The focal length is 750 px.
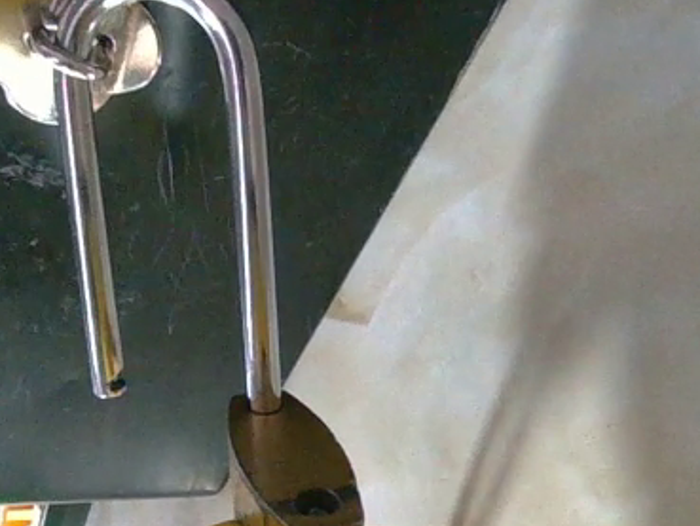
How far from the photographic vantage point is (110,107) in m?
0.103

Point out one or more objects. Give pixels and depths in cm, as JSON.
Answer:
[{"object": "padlock", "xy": [293, 479], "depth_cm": 8.4}]

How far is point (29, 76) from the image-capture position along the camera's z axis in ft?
0.293

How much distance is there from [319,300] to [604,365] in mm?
65

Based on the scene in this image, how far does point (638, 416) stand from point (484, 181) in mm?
40

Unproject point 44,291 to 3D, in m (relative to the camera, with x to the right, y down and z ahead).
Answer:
(-0.053, 0.005, 0.125)

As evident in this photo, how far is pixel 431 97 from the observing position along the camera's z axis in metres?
0.117

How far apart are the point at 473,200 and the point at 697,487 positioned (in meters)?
0.049

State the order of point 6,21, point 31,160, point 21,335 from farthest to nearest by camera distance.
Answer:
1. point 21,335
2. point 31,160
3. point 6,21

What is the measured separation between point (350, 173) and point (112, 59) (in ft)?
0.147

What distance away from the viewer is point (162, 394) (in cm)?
15.4

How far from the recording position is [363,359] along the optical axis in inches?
5.16

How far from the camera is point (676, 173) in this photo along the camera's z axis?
82 millimetres

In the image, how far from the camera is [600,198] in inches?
3.55

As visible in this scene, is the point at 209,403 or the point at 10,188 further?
the point at 209,403

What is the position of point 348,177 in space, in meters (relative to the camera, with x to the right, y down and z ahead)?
(0.000, -0.014, 0.124)

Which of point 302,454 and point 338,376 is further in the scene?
point 338,376

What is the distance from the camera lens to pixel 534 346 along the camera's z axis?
97 mm
